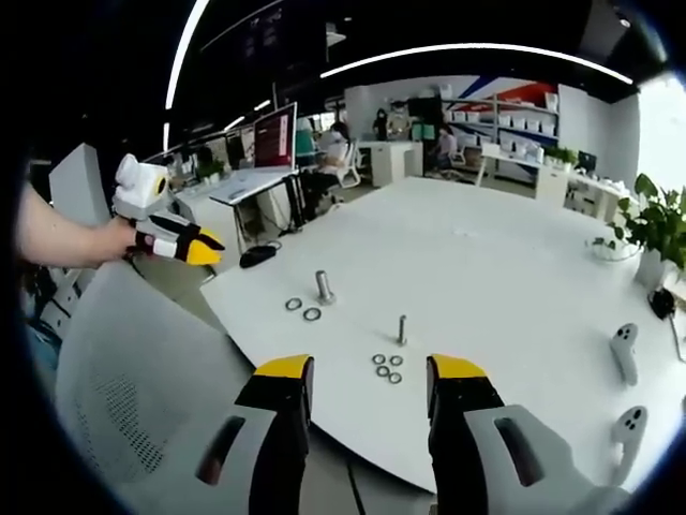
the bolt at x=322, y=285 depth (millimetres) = 399
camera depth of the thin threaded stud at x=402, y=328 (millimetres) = 305
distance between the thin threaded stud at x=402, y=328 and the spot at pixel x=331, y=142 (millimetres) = 2892
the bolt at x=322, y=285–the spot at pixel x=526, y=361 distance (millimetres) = 371
